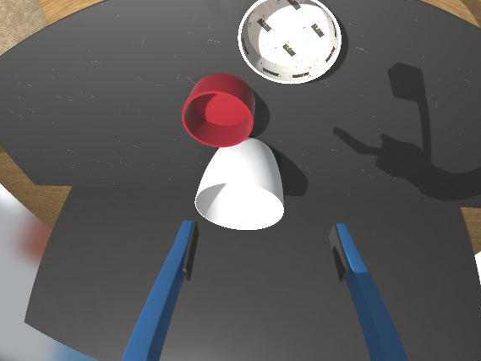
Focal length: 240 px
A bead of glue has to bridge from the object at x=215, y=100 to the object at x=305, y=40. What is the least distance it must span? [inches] 2.0
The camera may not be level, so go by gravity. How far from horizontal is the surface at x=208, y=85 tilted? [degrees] 89
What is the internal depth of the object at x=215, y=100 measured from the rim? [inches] 2.3
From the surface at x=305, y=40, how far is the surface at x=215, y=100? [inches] 7.7
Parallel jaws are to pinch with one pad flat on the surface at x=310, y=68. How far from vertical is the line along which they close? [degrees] 84
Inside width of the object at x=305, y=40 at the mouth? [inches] 5.2
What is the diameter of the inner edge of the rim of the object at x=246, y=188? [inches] 6.9
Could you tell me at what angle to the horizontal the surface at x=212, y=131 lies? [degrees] 89
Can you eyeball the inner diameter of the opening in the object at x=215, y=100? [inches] 4.5
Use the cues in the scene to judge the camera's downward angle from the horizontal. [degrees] 38
